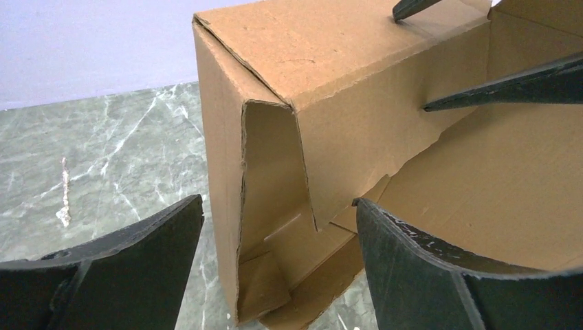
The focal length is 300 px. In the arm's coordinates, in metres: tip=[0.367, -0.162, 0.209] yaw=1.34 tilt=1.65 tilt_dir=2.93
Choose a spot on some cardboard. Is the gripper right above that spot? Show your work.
Cardboard: at (320, 75)
Going straight down, the gripper lands at: (278, 201)
Error right in the image: about 0.008 m
Error up in the image: about 0.016 m
Image right, in the arm's axes = (cos(yaw), sin(yaw)) = (cos(1.34), sin(1.34)) = (0.229, 0.973)
Image up, in the arm's axes = (-sin(yaw), cos(yaw)) = (-0.973, 0.229)
Move = error right * image right + error up * image up = 0.008 * (0.229, 0.973) + 0.016 * (-0.973, 0.229) = (-0.014, 0.011) m
Goal = tip + move = (0.367, -0.162) + (-0.014, 0.011) = (0.353, -0.151) m
Length of the move = sqrt((-0.014)^2 + 0.011^2) = 0.018 m
Lined up (within 0.02 m)? 0.018 < 0.02, so yes
